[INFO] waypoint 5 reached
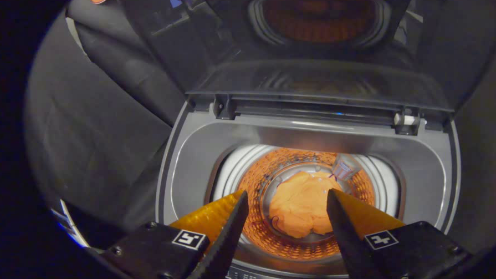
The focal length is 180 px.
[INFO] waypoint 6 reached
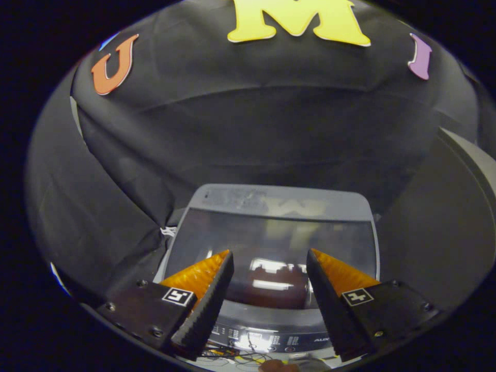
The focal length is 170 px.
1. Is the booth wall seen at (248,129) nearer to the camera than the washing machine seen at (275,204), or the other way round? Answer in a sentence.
It's the washing machine.
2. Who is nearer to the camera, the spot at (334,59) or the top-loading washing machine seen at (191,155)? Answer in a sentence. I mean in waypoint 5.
The nearer one is the spot at (334,59).
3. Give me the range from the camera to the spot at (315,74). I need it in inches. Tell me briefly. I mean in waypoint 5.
Approximately 5.7 inches.
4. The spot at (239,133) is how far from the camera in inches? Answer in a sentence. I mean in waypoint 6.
That's 20.1 inches.
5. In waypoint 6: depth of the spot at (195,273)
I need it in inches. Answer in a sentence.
I'd say 4.1 inches.
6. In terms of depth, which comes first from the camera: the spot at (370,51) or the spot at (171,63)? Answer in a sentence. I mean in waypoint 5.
The spot at (370,51) is in front.
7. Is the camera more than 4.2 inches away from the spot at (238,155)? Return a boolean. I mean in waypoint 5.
true
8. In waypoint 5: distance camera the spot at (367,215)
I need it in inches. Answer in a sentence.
The depth is 3.5 inches.
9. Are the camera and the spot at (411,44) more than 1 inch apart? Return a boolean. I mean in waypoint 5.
true
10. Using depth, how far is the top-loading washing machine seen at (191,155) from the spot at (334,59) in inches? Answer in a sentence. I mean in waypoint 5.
They're about 8.5 inches apart.
